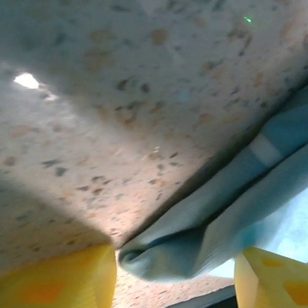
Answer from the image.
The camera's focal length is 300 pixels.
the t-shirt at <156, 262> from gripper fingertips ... 0.7 centimeters
